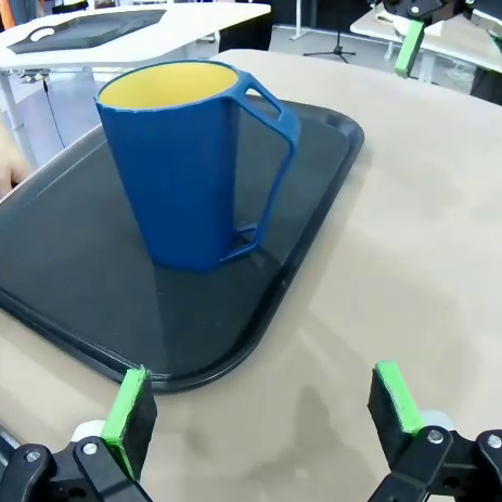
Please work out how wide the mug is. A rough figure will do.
Roughly 10 cm.
